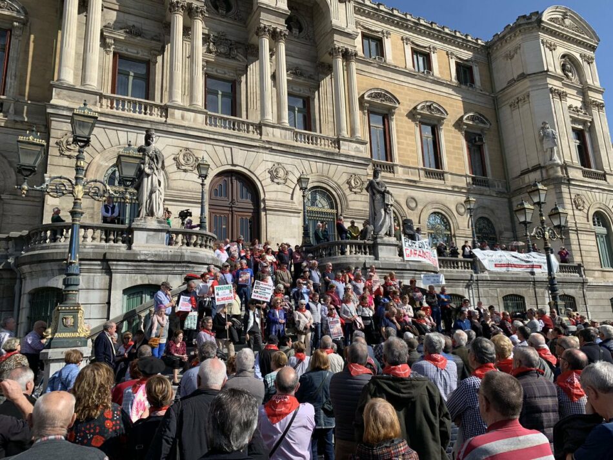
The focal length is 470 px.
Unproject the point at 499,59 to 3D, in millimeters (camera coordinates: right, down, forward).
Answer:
(13797, -12249, 33469)

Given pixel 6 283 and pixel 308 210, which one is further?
pixel 308 210

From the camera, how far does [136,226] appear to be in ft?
46.5

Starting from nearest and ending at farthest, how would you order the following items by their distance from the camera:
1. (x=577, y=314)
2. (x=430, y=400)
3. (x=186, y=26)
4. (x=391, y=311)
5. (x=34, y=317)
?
(x=430, y=400), (x=391, y=311), (x=34, y=317), (x=577, y=314), (x=186, y=26)

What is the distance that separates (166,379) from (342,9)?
26.7m

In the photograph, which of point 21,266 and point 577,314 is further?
point 577,314

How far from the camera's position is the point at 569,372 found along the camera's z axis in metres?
4.57

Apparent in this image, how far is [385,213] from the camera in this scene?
18.3 metres

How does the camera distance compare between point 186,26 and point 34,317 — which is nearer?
point 34,317

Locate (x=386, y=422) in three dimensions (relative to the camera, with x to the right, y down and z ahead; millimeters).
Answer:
(522, 1264, 3061)

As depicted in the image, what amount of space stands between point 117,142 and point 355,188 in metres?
11.7

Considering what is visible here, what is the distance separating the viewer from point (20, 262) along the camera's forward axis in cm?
1388

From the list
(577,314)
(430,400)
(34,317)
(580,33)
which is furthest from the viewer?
(580,33)

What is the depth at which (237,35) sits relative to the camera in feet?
80.9

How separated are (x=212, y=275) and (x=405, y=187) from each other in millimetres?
18130

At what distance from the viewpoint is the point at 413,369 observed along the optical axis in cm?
532

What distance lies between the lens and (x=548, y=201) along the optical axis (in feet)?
97.2

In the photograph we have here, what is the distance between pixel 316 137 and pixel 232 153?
489 centimetres

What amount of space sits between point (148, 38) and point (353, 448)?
22.6 metres

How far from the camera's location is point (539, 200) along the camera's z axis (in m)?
17.8

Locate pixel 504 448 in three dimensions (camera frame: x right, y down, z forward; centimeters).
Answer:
(115, 127, 271)

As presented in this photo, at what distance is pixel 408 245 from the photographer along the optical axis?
18.3 meters

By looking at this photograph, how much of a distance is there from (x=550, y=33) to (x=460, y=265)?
20.6 meters
